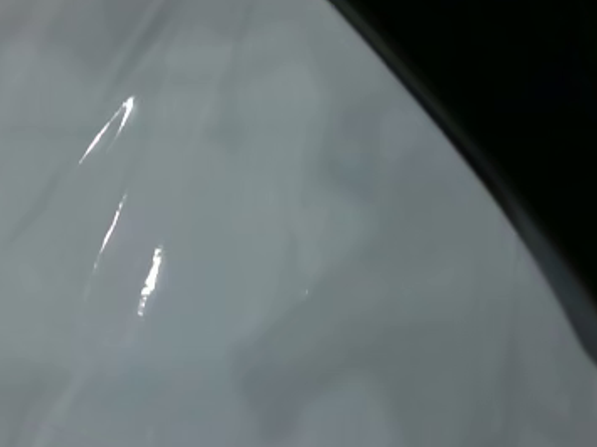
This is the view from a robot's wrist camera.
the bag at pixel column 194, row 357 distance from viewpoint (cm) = 25.3
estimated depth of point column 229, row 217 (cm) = 26.9
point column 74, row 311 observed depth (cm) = 26.4
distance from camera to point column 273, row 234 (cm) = 26.4
